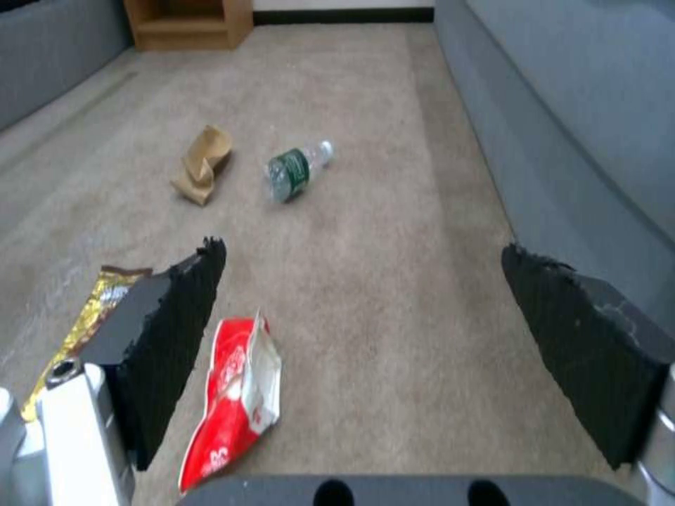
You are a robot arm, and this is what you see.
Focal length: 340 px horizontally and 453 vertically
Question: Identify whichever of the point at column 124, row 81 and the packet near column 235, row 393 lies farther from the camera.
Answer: I'd go with the point at column 124, row 81.

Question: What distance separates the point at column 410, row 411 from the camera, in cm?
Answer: The depth is 39.0 centimeters.

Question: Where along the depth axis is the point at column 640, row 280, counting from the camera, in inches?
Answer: That's 11.9 inches.

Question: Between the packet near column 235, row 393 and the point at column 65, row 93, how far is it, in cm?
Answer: approx 117.0 centimeters

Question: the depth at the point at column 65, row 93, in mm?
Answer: Depth: 1091 millimeters.

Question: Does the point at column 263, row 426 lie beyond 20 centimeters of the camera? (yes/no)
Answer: Yes.

